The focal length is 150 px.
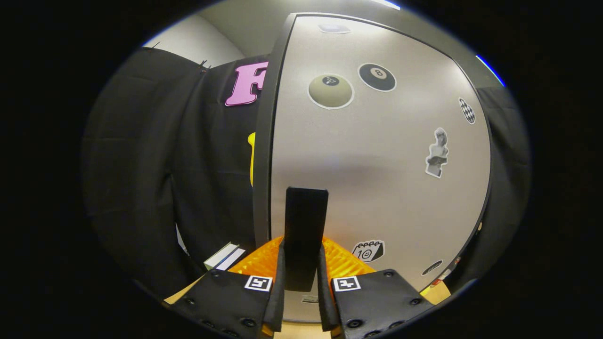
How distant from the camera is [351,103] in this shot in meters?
0.128

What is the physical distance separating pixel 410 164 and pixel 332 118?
9.4cm

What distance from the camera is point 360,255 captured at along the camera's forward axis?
14.9 cm

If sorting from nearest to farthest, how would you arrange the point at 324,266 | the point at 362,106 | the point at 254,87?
the point at 324,266 → the point at 362,106 → the point at 254,87

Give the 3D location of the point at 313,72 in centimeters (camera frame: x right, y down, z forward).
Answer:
(0.8, -12.4, 12.6)

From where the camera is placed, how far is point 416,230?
140 mm

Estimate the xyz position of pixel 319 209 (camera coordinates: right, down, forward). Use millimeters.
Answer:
(10, 27, 106)

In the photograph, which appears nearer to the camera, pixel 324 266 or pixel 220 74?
pixel 324 266

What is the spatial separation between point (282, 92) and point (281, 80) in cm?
1.9

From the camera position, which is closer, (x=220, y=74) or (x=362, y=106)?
(x=362, y=106)

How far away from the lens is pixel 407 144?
129 millimetres

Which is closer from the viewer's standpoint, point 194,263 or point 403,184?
point 403,184

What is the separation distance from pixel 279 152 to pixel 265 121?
0.038 metres

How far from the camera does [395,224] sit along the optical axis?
14.1 centimetres

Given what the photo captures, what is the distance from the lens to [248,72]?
2.003 feet

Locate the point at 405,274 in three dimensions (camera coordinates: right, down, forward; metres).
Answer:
(0.157, 0.177, 0.152)

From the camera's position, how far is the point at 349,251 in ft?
0.487

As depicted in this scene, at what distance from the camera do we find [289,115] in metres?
0.134

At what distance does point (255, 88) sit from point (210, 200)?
2.262ft

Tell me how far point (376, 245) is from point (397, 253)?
1.66 inches

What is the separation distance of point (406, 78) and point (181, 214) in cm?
115.3

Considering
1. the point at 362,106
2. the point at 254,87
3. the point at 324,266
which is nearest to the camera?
the point at 324,266

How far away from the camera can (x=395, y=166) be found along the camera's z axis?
13.3cm
